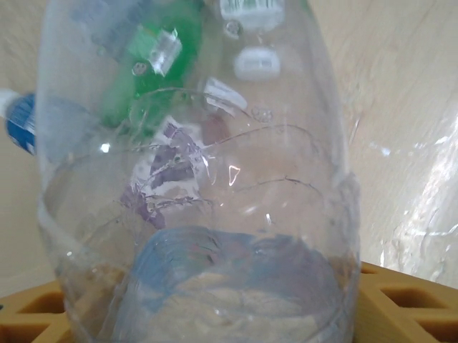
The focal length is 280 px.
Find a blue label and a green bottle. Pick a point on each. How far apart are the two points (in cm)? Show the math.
Blue label: at (19, 123), depth ≈ 25.4 cm
Green bottle: at (162, 49), depth ≈ 22.5 cm
Gap across the image ≈ 14.9 cm
Depth gap = 25.4 − 22.5 = 2.9 cm
Straight-line distance = √(gap across the image² + depth gap²) = √(14.9² + 2.9²) = 15.2 cm
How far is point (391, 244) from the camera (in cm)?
24.6
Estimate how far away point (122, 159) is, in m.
0.27
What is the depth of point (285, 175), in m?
0.26
